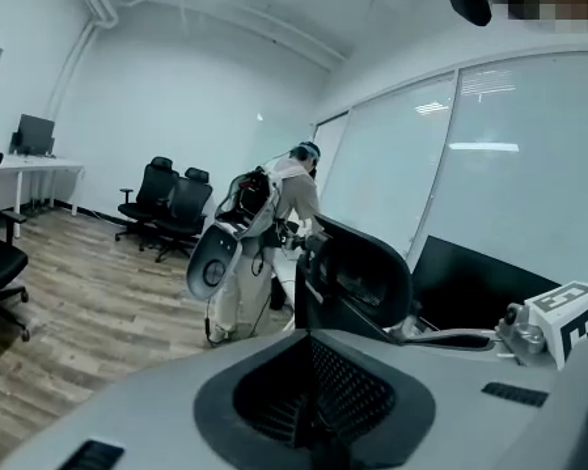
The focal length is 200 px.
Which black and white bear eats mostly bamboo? The giant panda
Find which of point column 329, row 135 and the black office chair @ column 355, row 276 lies farther from the camera. Format: JSON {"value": "point column 329, row 135"}
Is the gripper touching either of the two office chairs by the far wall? No, the gripper isn't touching either of those chairs.
Given 0.33 m, is point column 479, row 109 nearer the camera than that? Format: JSON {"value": false}
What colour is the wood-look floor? The floor is brown.
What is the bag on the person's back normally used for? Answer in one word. Carrying
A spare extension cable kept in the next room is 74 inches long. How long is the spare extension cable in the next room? 74 inches
